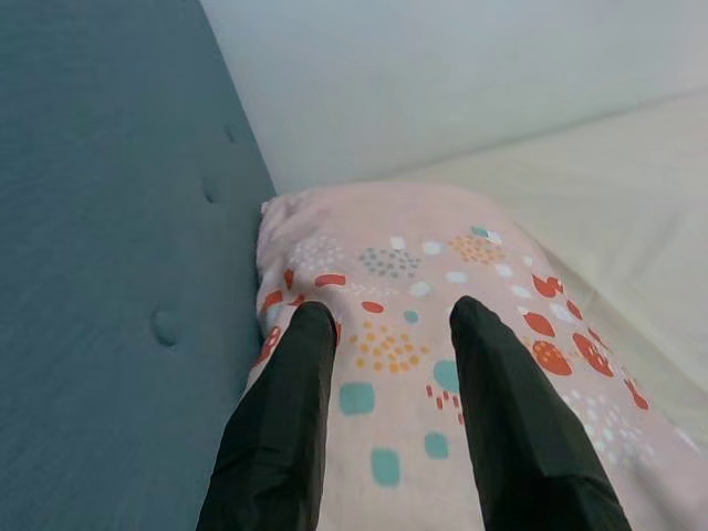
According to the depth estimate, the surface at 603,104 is 97.0 cm from the camera.
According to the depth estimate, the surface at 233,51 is 81.9 cm from the camera.
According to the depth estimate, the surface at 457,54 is 88.6 cm from the camera.
